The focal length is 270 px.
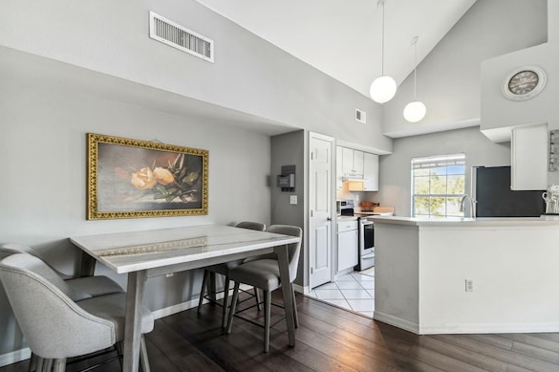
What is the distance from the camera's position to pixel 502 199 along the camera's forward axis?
4.09 meters

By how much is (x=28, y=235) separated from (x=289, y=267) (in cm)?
216

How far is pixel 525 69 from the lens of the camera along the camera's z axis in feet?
10.7

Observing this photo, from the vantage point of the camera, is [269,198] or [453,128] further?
[453,128]

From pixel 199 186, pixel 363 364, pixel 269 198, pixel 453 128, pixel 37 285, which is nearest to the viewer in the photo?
pixel 37 285

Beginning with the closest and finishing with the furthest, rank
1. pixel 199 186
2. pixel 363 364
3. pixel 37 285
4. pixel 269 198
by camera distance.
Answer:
pixel 37 285, pixel 363 364, pixel 199 186, pixel 269 198

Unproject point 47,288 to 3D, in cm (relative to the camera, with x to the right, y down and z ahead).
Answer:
(-112, 50, 132)

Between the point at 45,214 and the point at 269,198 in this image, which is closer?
the point at 45,214

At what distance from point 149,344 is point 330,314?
179cm

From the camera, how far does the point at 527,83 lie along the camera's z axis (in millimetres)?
3240

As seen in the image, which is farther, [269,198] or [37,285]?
[269,198]

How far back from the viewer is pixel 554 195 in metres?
2.97

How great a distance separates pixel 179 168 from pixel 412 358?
285 centimetres

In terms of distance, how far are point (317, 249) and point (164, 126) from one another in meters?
2.49

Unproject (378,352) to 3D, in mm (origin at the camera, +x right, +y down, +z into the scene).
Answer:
(821, 1372, 2155)

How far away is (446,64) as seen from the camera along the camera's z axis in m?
4.44

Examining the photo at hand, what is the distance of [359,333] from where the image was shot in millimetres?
2477

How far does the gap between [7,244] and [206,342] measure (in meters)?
1.74

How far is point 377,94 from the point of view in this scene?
303 cm

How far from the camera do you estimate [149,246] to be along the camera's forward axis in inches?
77.4

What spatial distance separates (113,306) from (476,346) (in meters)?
2.84

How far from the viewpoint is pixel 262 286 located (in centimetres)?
228

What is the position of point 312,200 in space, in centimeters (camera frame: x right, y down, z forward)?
(47, 20, 369)
